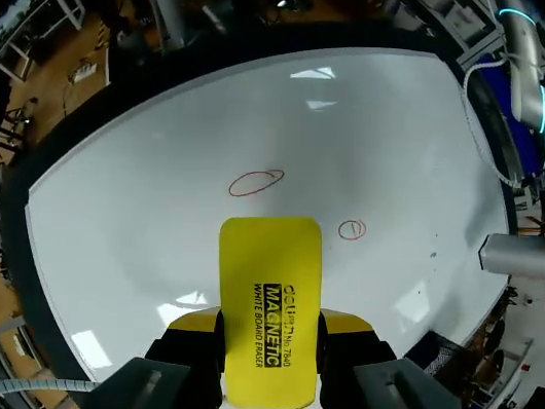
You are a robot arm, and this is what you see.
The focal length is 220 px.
Seen from the camera, pixel (258, 352) lies at a depth of 8.5 cm.
As the crow flies, the eraser near (270, 310) to the small circle near (353, 229) is 16.6 cm.
The distance separating pixel (216, 99) and pixel (388, 280) is roughly 29.9 cm.
The depth of the eraser near (270, 310) is 9.1 cm.
Pixel (264, 265) lies at roughly 9.7 cm from the camera.
